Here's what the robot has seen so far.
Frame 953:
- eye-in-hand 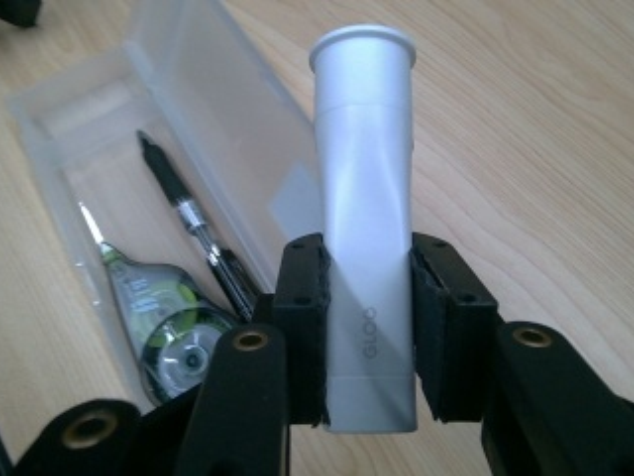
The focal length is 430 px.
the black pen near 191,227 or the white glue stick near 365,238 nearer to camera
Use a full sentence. Between the white glue stick near 365,238 and the black pen near 191,227, the nearer to the camera turns out to be the white glue stick.
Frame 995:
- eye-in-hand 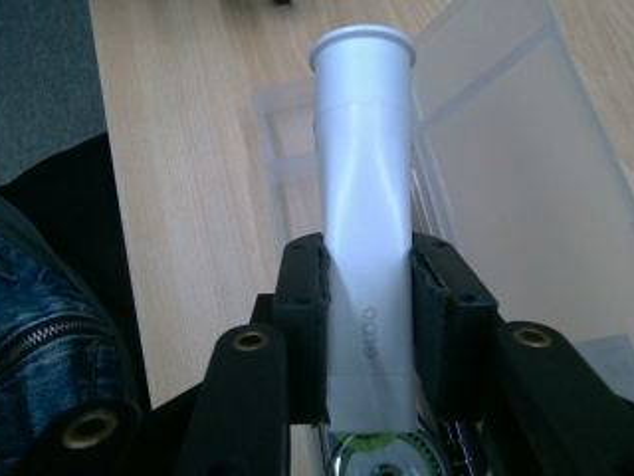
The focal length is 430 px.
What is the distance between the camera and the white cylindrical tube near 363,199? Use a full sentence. The white cylindrical tube near 363,199 is at a depth of 3.7 inches.
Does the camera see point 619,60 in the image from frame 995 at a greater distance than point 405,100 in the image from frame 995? yes
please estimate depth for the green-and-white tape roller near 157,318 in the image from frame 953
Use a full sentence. Relative to the camera, the green-and-white tape roller near 157,318 in the image from frame 953 sits at a depth of 7.6 inches.
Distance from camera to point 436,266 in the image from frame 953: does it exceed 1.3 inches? yes
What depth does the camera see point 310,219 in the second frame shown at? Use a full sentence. The distance between the lens and point 310,219 in the second frame shown is 8.5 inches.
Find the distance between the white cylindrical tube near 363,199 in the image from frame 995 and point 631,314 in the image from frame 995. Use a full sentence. The distance separating the white cylindrical tube near 363,199 in the image from frame 995 and point 631,314 in the image from frame 995 is roughly 6.6 inches.
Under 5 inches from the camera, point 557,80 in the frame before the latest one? no
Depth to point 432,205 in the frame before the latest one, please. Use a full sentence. The camera depth at point 432,205 in the frame before the latest one is 9.0 inches.
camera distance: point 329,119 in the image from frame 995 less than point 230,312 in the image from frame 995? yes
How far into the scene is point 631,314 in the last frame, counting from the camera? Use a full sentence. The range from the camera to point 631,314 in the last frame is 7.4 inches.
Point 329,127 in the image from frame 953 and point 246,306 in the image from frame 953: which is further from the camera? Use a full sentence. Between point 329,127 in the image from frame 953 and point 246,306 in the image from frame 953, the object deeper in the scene is point 246,306 in the image from frame 953.
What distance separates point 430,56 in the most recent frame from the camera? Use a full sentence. Looking through the camera, point 430,56 in the most recent frame is about 9.4 inches away.
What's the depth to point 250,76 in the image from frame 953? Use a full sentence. In camera coordinates, point 250,76 in the image from frame 953 has a depth of 10.4 inches.
